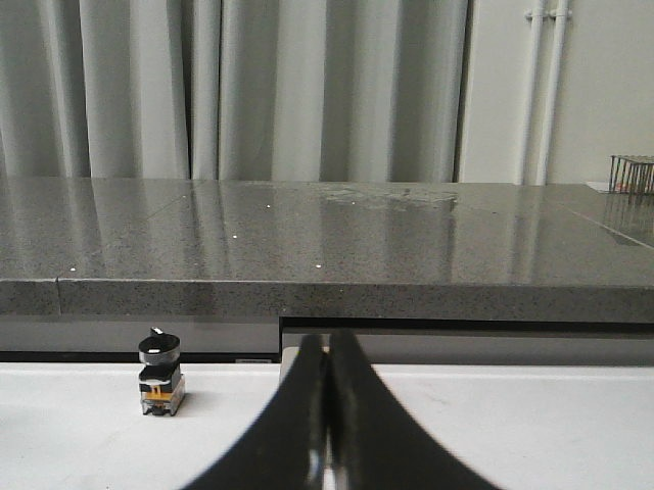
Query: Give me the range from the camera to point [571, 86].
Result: 108.4 cm
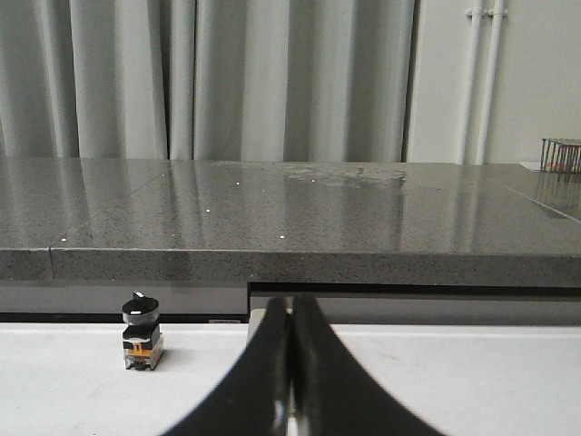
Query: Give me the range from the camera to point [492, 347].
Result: 51.0 cm
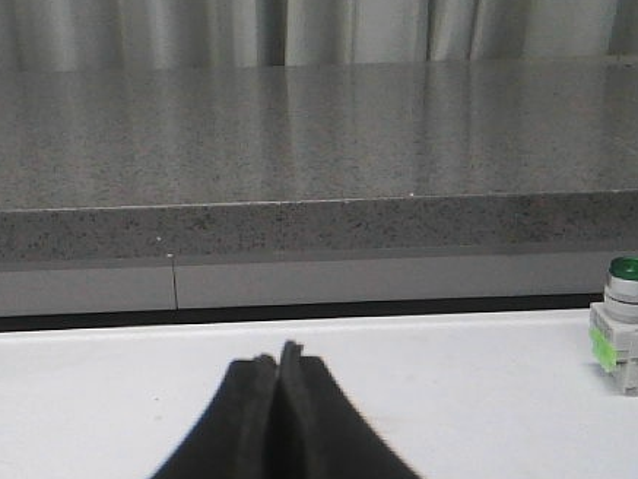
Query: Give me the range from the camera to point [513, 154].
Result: 60.7 cm
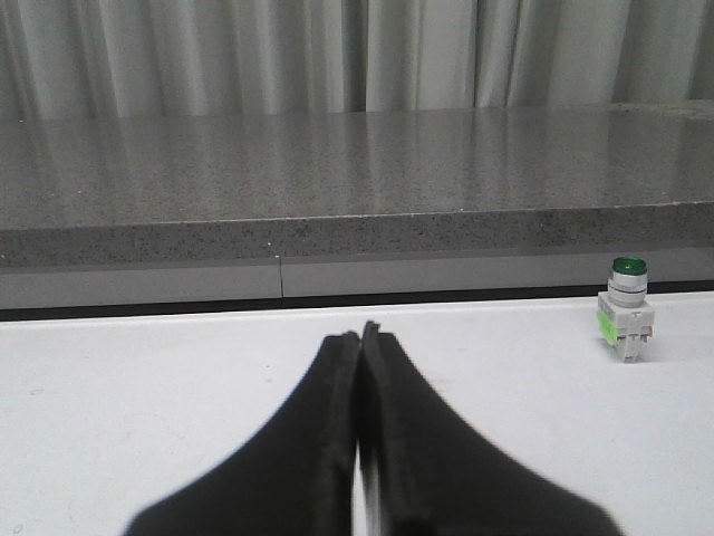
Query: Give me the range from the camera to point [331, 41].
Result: 101.7 cm
